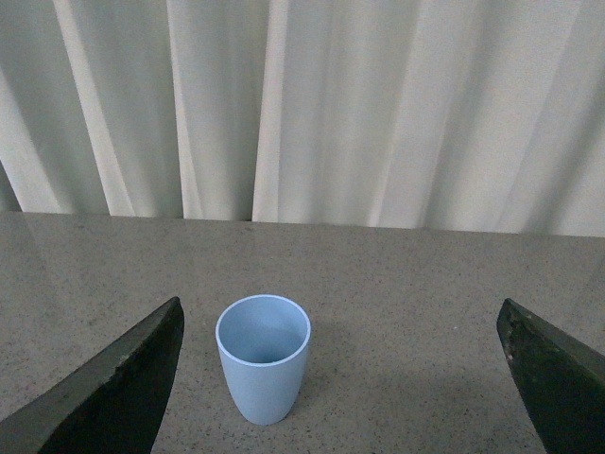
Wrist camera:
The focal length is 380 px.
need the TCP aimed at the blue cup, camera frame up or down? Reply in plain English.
It has to go down to point at the blue cup.
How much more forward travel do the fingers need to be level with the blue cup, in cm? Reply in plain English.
Still 18.9 centimeters.
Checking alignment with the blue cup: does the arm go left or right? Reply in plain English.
I'm going with left.
